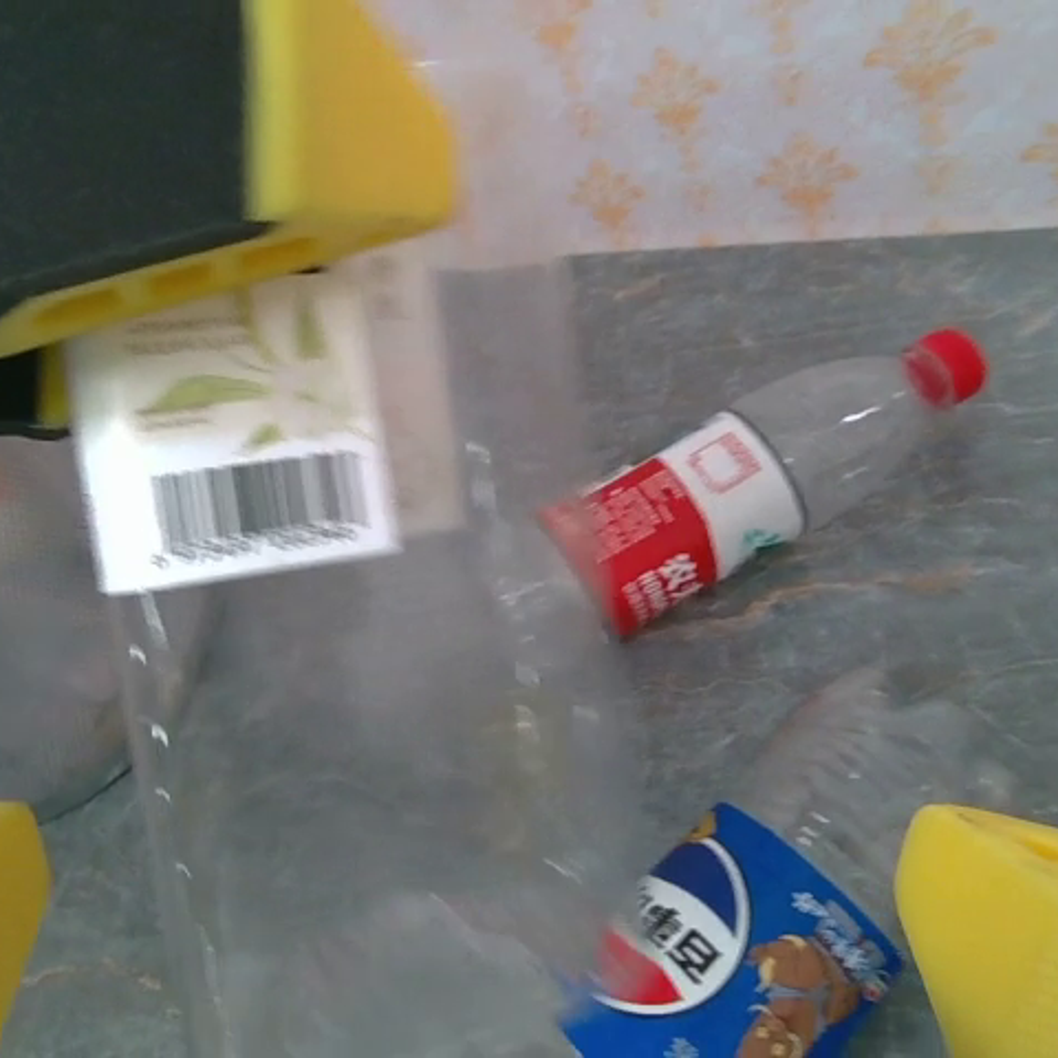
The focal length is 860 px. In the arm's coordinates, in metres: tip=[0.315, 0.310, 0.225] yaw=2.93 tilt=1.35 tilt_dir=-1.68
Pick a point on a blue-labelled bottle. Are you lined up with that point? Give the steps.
Blue-labelled bottle: pixel (748, 948)
Going straight down, the gripper lands: below the image
Error right in the image ≈ 0.009 m
Error up in the image ≈ 0.047 m
Image right, in the arm's axes = (cos(yaw), sin(yaw)) = (cos(2.93), sin(2.93)) = (-0.978, 0.210)
Image up, in the arm's axes = (-sin(yaw), cos(yaw)) = (-0.210, -0.978)
Move = error right · image right + error up · image up = 0.009 · (-0.978, 0.210) + 0.047 · (-0.210, -0.978) = (-0.019, -0.044) m
Goal = tip + move = (0.315, 0.310) + (-0.019, -0.044) = (0.296, 0.266) m
Length of the move = √((-0.019)² + (-0.044)²) = 0.048 m
Lined up (within 0.02 m)? 0.048 ≥ 0.02, so no
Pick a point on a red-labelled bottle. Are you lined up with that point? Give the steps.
Red-labelled bottle: pixel (726, 508)
Going straight down, the gripper lands: below the image
Error right in the image ≈ 0.040 m
Error up in the image ≈ 0.209 m
Image right, in the arm's axes = (cos(yaw), sin(yaw)) = (cos(2.93), sin(2.93)) = (-0.978, 0.210)
Image up, in the arm's axes = (-sin(yaw), cos(yaw)) = (-0.210, -0.978)
Move = error right · image right + error up · image up = 0.040 · (-0.978, 0.210) + 0.209 · (-0.210, -0.978) = (-0.083, -0.196) m
Goal = tip + move = (0.315, 0.310) + (-0.083, -0.196) = (0.232, 0.114) m
Length of the move = √((-0.083)² + (-0.196)²) = 0.213 m
Lined up (within 0.02 m)? 0.213 ≥ 0.02, so no
